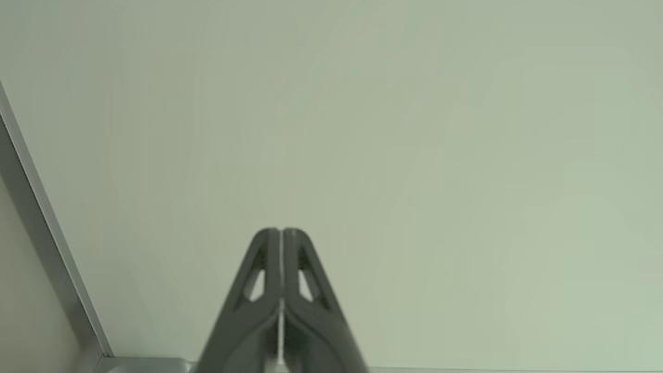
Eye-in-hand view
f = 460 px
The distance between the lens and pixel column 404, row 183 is 65 cm.
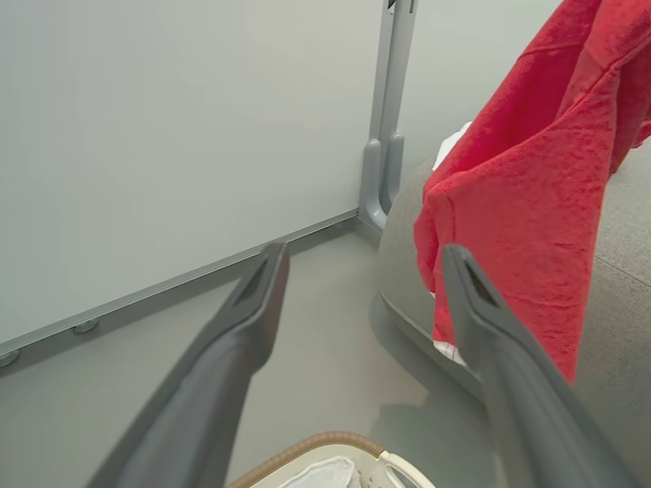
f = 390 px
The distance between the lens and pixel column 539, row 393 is 6 cm.
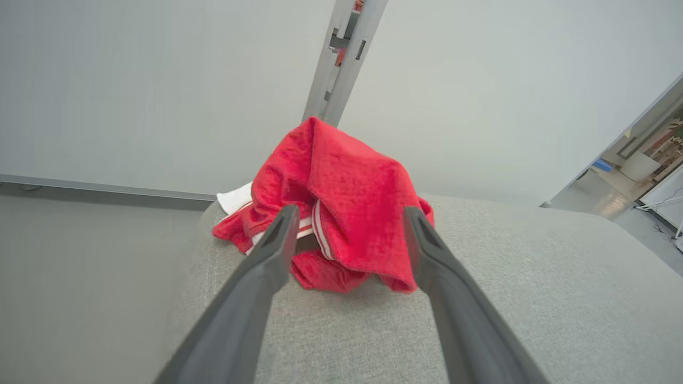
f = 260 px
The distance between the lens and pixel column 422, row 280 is 9 cm.
